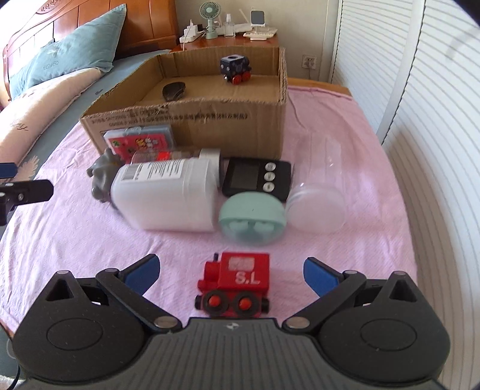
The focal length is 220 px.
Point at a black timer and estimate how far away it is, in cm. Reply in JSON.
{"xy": [269, 176], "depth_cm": 22.7}
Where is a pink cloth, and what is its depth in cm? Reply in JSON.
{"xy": [72, 232], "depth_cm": 21.5}
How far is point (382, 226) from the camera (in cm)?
18.8
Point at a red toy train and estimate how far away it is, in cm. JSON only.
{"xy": [234, 285], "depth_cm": 14.6}
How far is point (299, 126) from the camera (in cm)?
29.1
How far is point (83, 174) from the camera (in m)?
0.271
